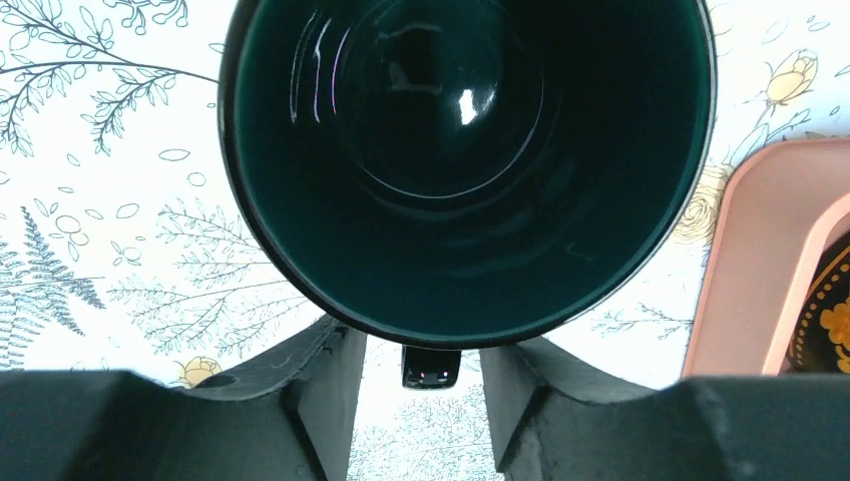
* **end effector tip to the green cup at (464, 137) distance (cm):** 5.7
